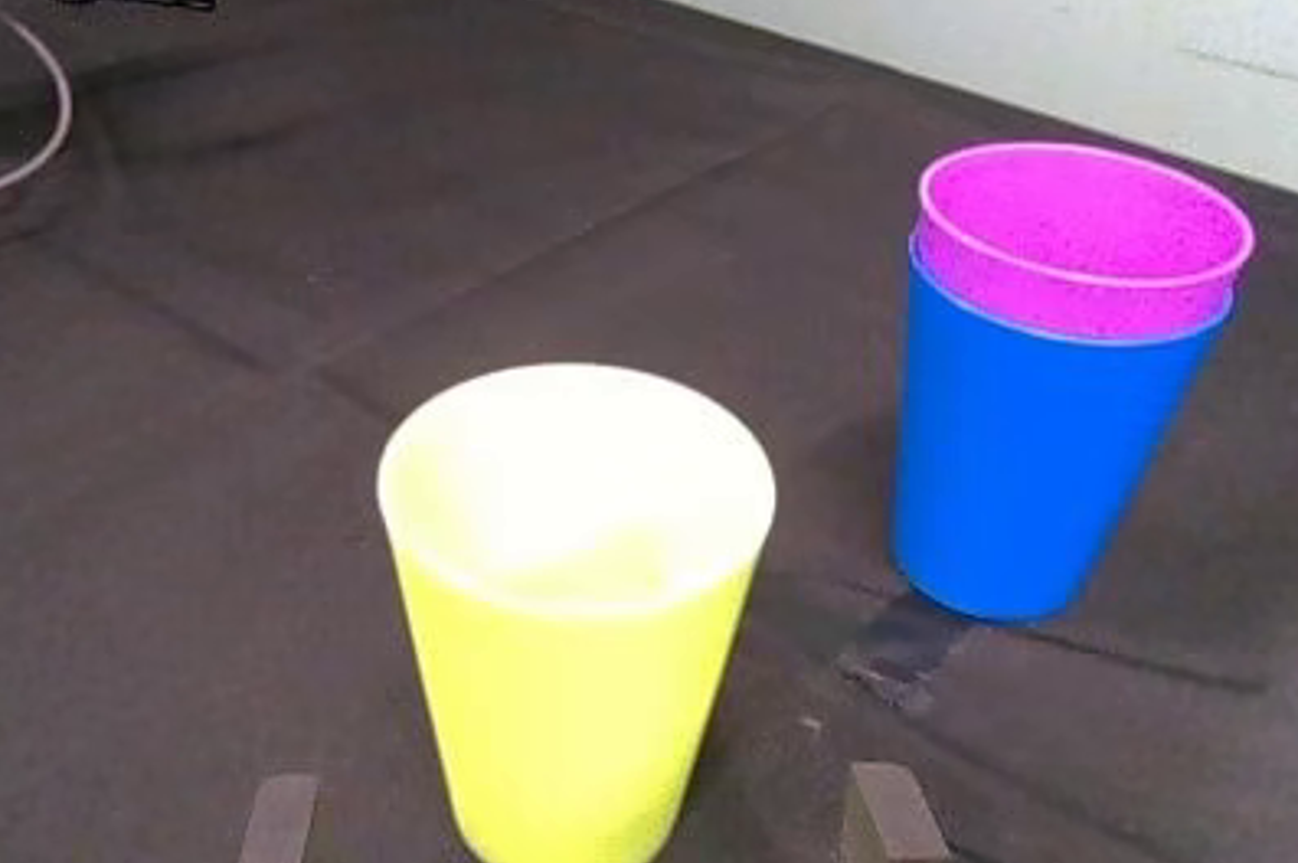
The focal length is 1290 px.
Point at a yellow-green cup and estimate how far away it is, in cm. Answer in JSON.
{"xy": [573, 508], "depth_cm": 23.9}
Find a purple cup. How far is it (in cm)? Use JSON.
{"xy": [1054, 236], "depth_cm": 29.0}
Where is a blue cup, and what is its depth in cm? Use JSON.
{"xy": [1031, 433], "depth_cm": 25.8}
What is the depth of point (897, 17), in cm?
85.4
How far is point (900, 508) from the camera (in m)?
0.30
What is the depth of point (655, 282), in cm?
42.3
